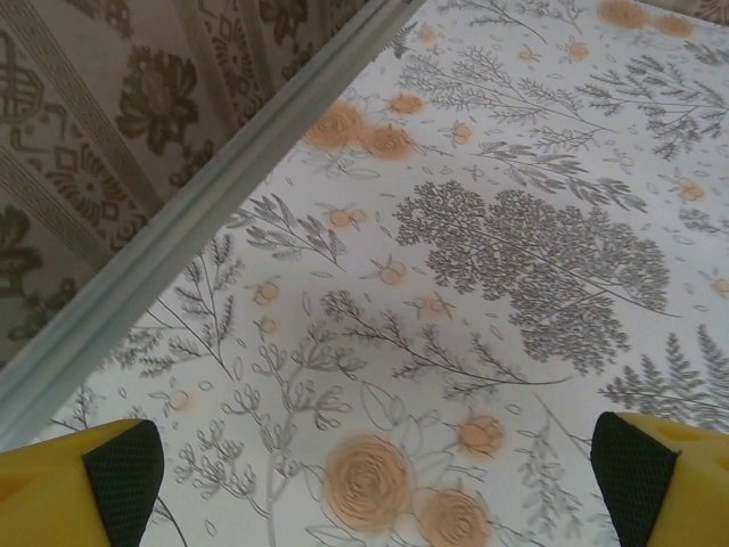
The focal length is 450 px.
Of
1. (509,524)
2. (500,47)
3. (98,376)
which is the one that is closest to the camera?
(509,524)

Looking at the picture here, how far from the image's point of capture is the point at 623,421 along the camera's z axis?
8.3 cm

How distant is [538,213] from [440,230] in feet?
0.20

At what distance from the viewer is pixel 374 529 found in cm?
18.7

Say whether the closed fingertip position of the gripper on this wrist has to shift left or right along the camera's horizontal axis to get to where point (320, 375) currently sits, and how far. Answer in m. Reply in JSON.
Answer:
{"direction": "left", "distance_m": 0.025}

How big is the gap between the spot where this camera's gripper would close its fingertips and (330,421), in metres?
0.12

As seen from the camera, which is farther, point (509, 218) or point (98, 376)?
point (509, 218)

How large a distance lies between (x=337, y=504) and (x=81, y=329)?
15.9cm

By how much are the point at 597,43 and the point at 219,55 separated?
0.29 m

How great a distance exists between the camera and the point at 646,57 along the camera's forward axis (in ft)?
1.10

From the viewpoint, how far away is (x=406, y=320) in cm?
23.2

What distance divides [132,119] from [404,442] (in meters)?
0.25

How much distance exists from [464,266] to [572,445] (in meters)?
0.10

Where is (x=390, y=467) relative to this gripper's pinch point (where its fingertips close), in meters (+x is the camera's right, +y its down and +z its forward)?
(0.008, 0.052, 0.104)

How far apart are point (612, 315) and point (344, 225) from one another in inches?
6.07

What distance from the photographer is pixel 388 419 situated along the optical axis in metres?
0.21

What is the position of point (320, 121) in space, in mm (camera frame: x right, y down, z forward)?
(-33, -104, 302)

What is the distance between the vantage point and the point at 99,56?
238 mm

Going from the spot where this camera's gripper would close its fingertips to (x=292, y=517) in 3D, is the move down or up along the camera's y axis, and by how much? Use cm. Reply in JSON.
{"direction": "down", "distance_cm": 7.0}

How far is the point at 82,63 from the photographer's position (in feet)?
0.76

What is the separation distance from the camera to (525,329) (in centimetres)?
23.0

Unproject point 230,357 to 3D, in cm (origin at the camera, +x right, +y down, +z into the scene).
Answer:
(-6.9, 4.2, 22.3)

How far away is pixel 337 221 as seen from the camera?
0.26 meters

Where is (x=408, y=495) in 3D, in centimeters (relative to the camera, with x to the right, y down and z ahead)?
(1.7, 9.6, 19.3)

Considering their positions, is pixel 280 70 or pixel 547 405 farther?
pixel 280 70

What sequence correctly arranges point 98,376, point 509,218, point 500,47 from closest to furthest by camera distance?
point 98,376
point 509,218
point 500,47

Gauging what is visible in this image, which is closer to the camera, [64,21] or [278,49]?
[64,21]
